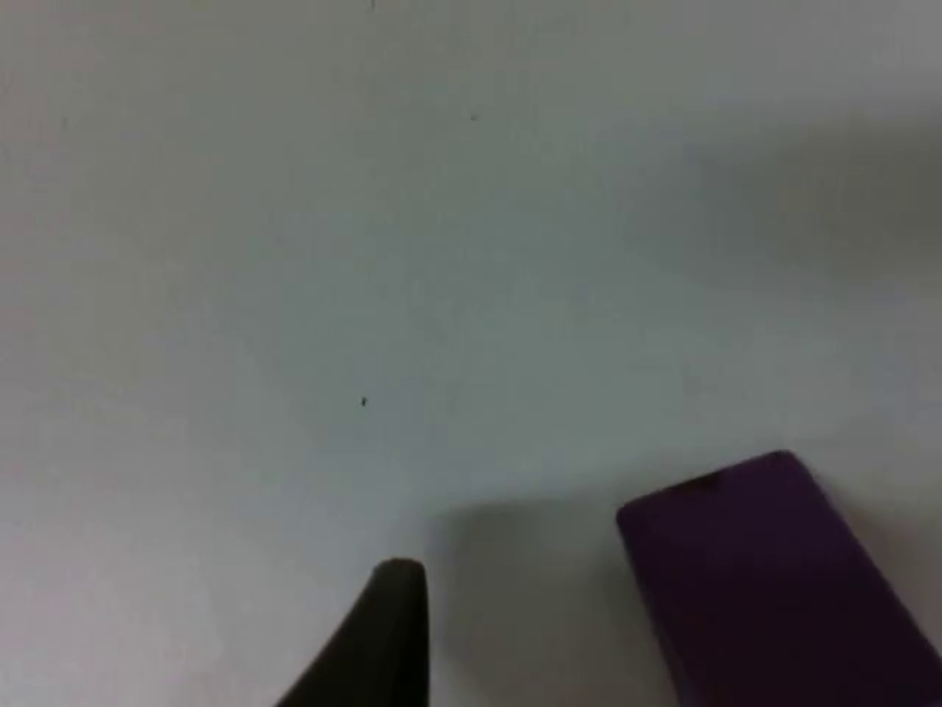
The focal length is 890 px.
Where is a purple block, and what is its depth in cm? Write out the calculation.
Location: (773, 611)
Opposite edges: (663, 647), (878, 570)
Size in the image = √((878 − 663)² + (647 − 570)²) = 228 px
Actual size ≈ 3.0 cm
Depth = focal length × actual size / size in the image = 890 × 3.0 / 228 = 11.7 cm
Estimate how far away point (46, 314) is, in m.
0.138
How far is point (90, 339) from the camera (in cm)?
13.8
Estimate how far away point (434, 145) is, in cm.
14.2
